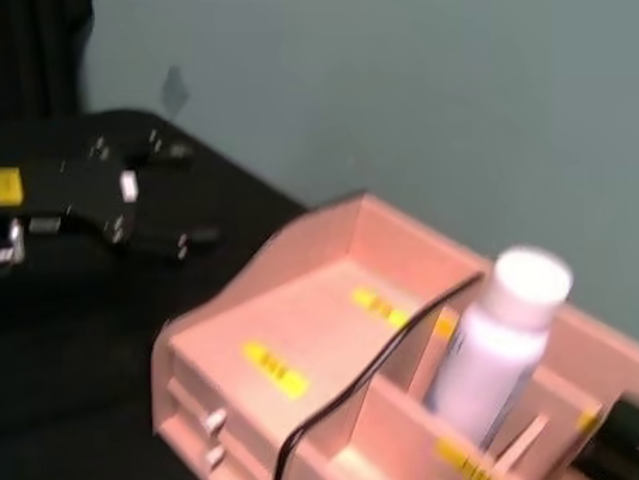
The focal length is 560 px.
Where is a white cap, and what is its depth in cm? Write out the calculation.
Location: (528, 288)
Opposite edges: (492, 273), (562, 303)
Size in the image = √((562 - 492)² + (303 - 273)²) = 76 px
Physical size ≈ 3.3 cm
Distance from the camera = focal length × physical size / size in the image = 560 × 3.3 / 76 = 24.3 cm
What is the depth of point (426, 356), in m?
0.352
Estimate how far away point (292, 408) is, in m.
0.313
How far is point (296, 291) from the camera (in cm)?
40.0
